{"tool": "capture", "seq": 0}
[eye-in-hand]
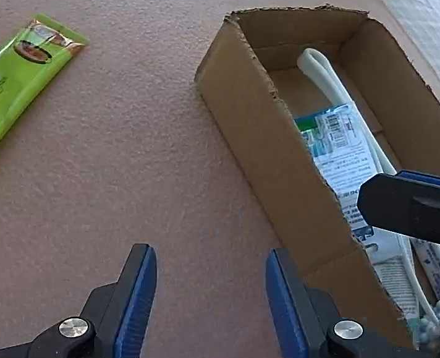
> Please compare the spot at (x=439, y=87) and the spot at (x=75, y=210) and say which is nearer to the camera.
the spot at (x=75, y=210)
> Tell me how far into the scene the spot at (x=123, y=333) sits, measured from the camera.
3.1 inches
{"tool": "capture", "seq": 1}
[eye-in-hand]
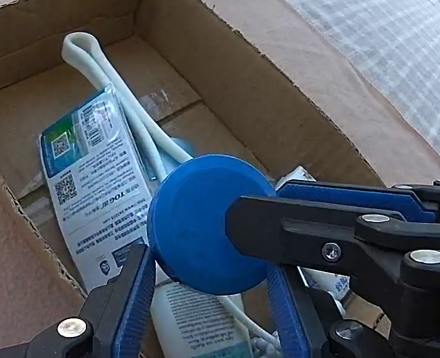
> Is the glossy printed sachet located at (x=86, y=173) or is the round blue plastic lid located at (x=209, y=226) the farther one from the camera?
the glossy printed sachet
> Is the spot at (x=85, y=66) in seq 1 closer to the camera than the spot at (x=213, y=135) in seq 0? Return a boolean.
true
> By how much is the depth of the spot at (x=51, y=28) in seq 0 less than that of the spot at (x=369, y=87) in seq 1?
6.2 inches
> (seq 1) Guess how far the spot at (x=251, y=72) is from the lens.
9.6 inches
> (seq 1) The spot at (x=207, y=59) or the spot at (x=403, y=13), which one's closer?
the spot at (x=207, y=59)
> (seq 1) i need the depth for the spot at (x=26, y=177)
7.8 inches
